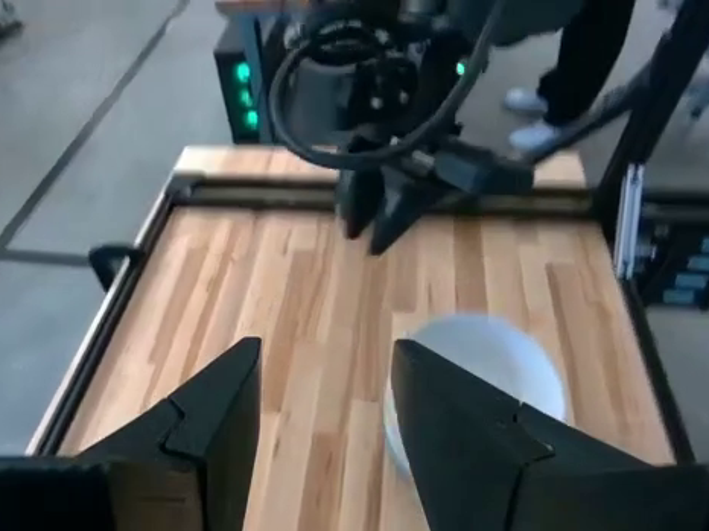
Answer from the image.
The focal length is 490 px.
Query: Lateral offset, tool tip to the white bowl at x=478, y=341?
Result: Right 17.0 centimeters
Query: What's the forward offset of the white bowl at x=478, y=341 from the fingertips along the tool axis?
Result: 33.1 centimeters
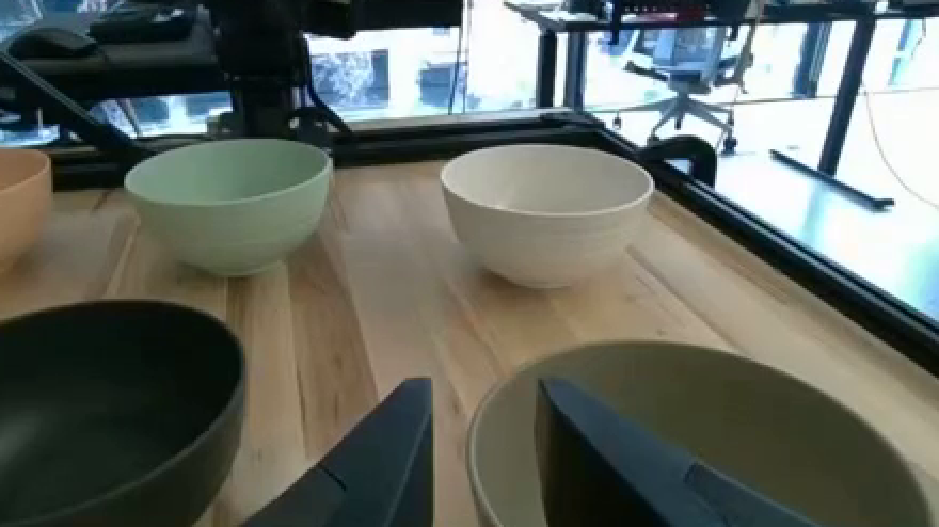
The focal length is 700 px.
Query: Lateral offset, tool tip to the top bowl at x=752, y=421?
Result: Right 12.4 centimeters
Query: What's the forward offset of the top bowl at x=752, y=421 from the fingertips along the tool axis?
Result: 15.4 centimeters
